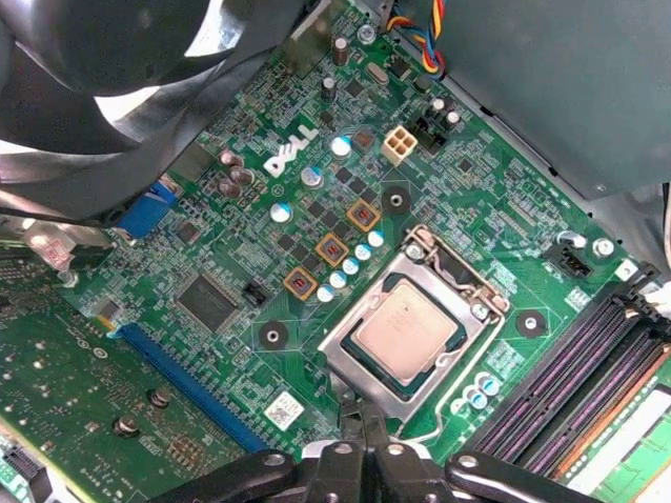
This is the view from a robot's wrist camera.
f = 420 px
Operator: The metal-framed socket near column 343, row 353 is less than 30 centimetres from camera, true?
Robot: yep
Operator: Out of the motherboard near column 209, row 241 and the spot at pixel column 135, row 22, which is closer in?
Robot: spot at pixel column 135, row 22
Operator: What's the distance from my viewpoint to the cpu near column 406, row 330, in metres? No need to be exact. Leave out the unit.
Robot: 0.17
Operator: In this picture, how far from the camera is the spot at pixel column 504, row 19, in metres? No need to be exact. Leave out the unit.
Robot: 0.14
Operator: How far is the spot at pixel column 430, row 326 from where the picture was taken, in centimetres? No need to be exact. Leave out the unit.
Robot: 17
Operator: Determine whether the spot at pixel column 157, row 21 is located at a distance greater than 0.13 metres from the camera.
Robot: nope
